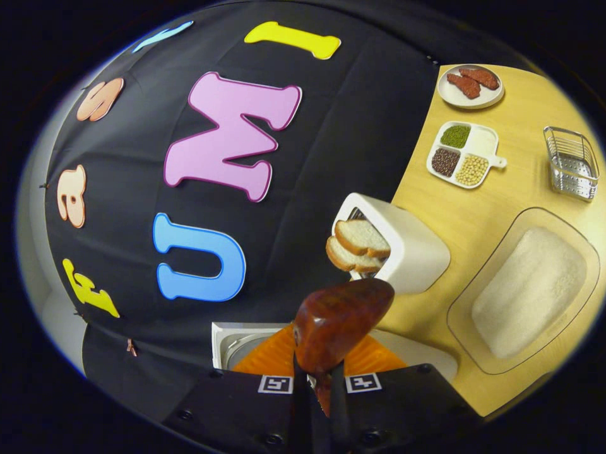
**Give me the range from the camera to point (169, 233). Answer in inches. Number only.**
19.0

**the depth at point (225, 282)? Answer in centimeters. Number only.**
57.7

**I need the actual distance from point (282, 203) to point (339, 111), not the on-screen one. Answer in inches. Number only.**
12.8

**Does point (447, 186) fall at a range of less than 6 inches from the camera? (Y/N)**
N

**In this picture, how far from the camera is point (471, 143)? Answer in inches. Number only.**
10.2

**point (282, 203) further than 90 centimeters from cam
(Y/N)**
N

